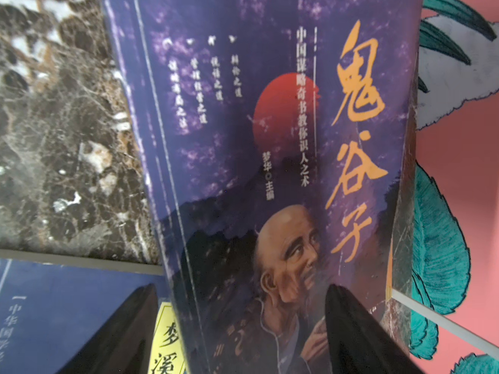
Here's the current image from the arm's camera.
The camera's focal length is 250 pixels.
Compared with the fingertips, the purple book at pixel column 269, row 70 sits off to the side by 1.3 centimetres right.
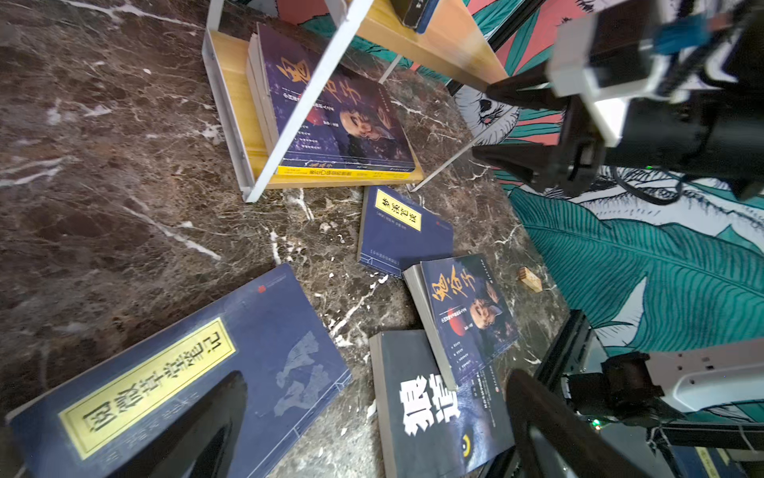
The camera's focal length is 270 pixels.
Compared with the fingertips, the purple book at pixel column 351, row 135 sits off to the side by 2.4 centimetres left.
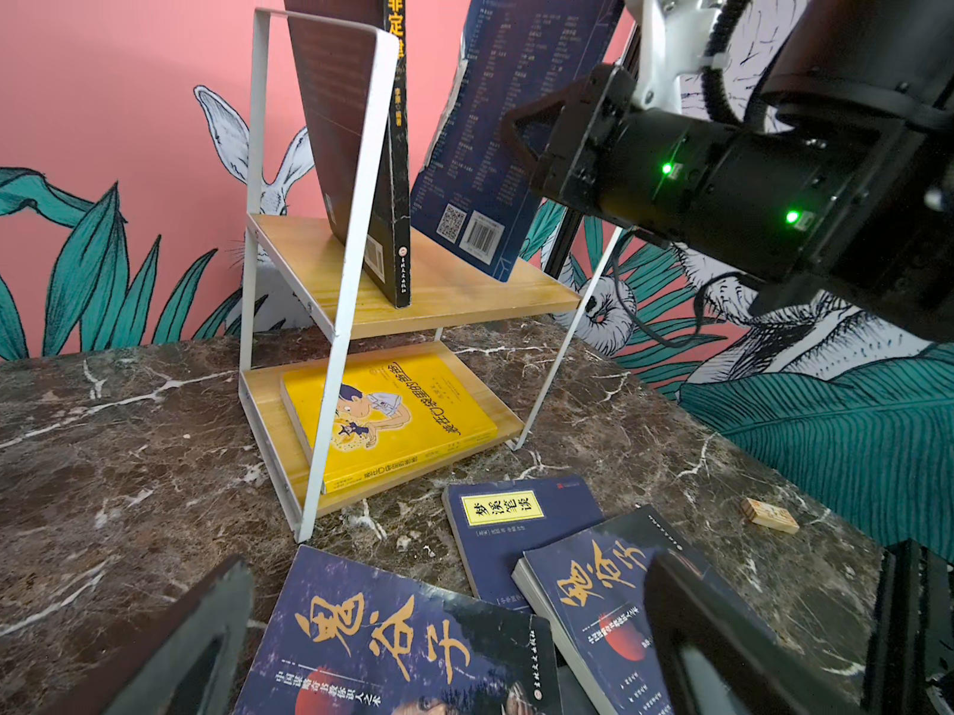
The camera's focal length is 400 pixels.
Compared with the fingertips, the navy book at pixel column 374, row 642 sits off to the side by 4.7 centimetres left.
